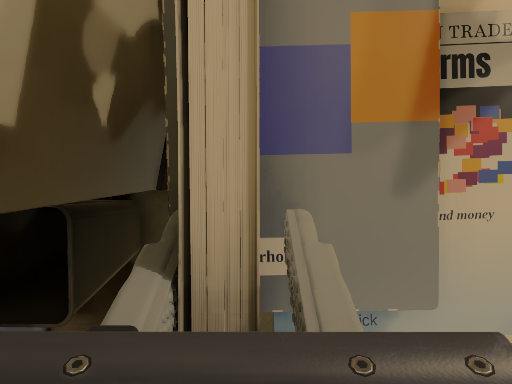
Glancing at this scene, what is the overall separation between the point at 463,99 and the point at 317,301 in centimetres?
25.5

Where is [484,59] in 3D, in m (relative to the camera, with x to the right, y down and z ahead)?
(0.173, -0.101, 0.286)

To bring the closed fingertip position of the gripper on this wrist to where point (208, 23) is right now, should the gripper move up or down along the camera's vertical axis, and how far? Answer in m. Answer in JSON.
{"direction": "up", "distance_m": 0.065}

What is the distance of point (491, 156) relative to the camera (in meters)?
0.290

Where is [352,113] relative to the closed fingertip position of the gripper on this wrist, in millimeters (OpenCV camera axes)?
(74, -71, 102)

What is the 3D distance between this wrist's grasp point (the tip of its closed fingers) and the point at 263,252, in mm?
112

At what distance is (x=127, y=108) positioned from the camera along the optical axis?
1.666 ft

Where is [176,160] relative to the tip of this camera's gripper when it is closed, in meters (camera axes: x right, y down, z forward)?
(-0.051, -0.039, 0.106)

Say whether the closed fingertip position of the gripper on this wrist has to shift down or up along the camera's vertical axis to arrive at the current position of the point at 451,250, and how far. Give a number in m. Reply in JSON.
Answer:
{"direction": "down", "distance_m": 0.029}

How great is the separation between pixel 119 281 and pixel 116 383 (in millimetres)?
811

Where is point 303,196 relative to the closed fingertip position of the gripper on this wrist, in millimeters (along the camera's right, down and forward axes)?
(40, -13, 105)

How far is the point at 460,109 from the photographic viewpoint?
0.946 feet

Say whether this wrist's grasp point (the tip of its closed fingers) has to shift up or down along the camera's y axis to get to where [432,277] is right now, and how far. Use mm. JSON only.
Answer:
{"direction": "down", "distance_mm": 45}

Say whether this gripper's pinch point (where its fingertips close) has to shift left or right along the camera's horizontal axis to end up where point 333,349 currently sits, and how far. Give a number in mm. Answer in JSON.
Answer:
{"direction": "right", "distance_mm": 20}

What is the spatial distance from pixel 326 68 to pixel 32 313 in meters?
0.497

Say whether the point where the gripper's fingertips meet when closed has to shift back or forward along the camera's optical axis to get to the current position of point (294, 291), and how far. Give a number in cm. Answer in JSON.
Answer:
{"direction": "back", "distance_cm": 4.4}

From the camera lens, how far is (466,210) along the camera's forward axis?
292 mm

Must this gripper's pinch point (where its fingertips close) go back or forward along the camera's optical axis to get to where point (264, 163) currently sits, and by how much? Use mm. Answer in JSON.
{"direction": "forward", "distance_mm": 105}

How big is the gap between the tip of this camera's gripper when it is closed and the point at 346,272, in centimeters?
13.5

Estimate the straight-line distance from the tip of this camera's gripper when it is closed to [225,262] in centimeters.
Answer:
5.1
